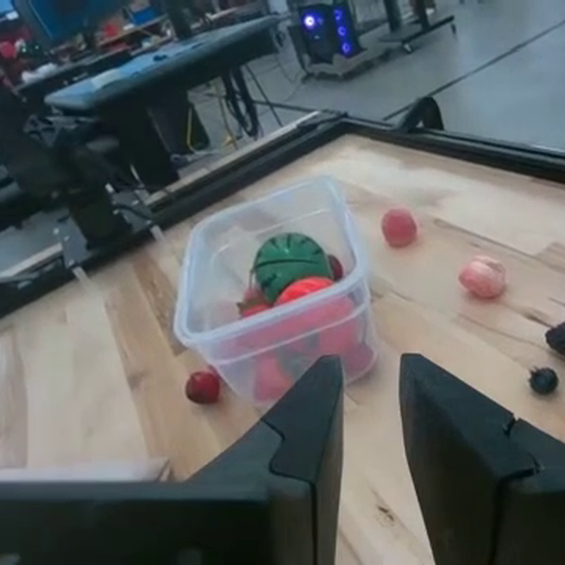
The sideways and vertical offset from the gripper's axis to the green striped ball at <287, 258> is 3.6 cm left and 5.9 cm down.
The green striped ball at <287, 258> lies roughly 27.5 cm from the fingertips.
